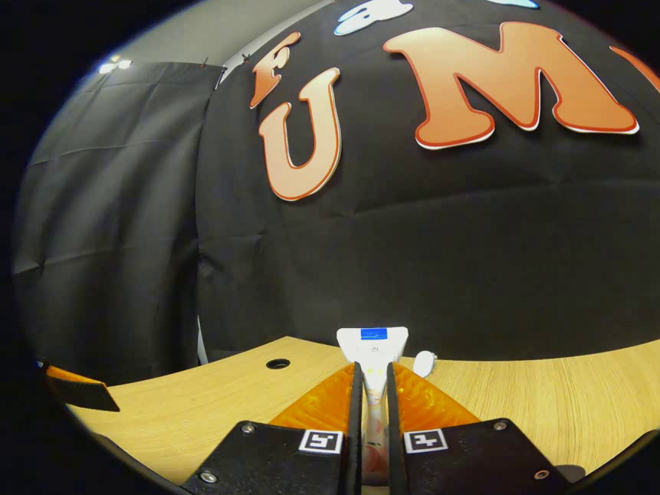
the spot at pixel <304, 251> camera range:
54.3 centimetres
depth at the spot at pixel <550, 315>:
22.8 centimetres
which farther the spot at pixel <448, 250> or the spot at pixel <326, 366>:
the spot at pixel <326, 366>
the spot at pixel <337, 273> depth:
48.5 centimetres
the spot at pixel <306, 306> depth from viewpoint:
57.7 centimetres
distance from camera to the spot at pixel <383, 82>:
33.2 centimetres
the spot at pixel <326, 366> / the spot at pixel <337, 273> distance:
21.9 centimetres
